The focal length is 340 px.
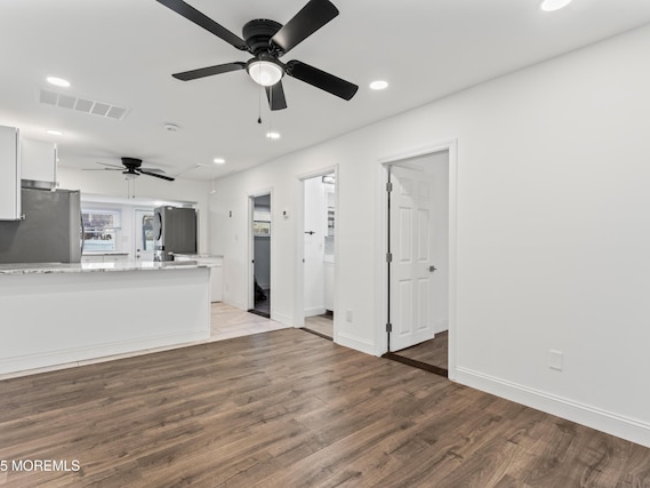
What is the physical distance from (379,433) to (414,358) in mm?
1542

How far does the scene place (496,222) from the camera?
2.78 meters

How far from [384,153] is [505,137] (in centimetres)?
125

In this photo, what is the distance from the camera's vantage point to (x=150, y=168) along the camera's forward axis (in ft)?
20.5

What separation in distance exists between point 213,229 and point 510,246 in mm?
6043

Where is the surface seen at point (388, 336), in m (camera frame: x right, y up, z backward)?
(0.71, -1.02, -3.78)

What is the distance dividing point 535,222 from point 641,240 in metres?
0.62

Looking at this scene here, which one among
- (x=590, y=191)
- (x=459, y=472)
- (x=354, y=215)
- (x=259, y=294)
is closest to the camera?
(x=459, y=472)

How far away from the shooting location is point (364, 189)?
387cm

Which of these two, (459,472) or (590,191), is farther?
(590,191)

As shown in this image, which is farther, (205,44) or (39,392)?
(39,392)

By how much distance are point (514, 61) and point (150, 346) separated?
452 centimetres

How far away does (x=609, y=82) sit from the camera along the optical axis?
221 centimetres

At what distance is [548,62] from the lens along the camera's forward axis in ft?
8.13

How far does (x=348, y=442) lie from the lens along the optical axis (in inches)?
83.0

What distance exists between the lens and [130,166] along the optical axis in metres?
5.43

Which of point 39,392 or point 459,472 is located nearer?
point 459,472

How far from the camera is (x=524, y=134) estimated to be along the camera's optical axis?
2609mm

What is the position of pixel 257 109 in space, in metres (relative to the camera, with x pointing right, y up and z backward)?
(-0.68, 1.36, -3.47)

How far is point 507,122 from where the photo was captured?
2.71m

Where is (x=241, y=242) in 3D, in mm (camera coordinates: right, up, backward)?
(-1515, 23, -6284)

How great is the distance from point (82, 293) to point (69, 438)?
6.19ft

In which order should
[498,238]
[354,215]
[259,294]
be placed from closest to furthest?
[498,238], [354,215], [259,294]
